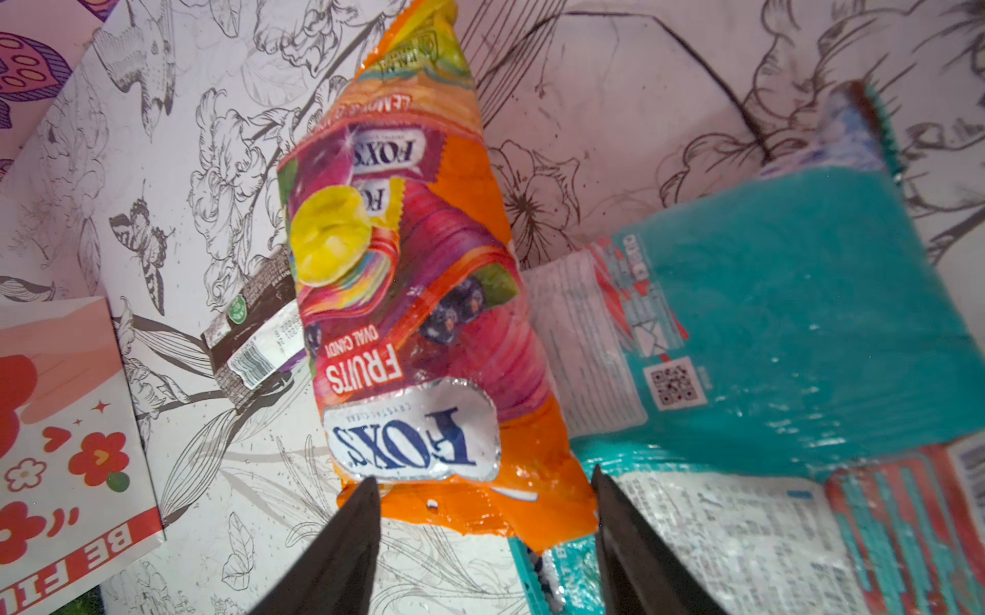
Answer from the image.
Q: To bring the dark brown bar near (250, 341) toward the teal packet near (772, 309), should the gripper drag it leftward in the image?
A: No.
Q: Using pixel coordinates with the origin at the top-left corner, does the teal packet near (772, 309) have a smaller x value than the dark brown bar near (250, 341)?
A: No.
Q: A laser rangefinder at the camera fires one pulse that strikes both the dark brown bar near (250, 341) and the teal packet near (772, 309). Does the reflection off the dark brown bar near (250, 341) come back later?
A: Yes.
